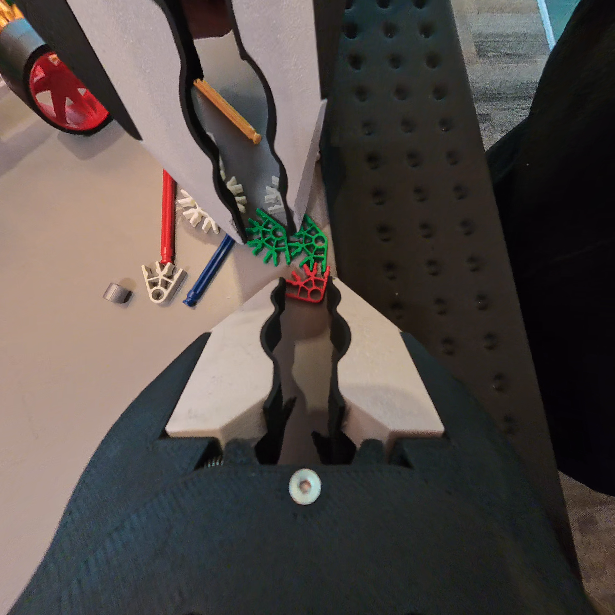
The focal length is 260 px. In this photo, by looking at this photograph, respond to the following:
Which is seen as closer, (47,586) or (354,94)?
(47,586)

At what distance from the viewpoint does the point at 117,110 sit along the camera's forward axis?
3.54 inches

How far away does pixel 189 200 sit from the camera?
0.502 feet

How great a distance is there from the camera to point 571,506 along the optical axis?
1.115 m

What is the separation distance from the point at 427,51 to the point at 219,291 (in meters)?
0.196

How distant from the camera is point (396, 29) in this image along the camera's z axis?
160 mm

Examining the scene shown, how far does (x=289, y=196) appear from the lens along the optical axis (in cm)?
12.3

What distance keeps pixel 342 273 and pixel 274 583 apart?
12.9 cm

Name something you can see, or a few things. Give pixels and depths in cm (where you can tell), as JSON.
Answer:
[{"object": "tan rod", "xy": [229, 111], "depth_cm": 16.0}, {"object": "green connector", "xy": [267, 241], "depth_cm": 15.5}, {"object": "red rod", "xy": [168, 213], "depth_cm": 14.9}, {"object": "black perforated plate", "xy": [416, 199], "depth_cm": 14.7}, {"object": "red connector", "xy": [307, 289], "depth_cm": 15.1}, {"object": "white snowflake connector", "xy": [198, 213]}]

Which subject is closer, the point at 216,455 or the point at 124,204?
the point at 216,455

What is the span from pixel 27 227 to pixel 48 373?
84 mm

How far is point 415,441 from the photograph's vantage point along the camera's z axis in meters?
0.060

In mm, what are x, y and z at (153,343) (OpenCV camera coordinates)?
(-86, 20, 145)

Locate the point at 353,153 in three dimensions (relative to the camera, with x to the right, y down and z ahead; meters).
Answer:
(0.027, -0.089, 0.149)

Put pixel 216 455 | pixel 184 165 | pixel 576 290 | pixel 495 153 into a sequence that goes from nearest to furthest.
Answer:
pixel 216 455
pixel 184 165
pixel 576 290
pixel 495 153

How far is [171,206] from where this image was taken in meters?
0.151

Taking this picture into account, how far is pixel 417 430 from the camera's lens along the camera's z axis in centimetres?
6.3

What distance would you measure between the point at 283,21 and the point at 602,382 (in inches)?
7.79
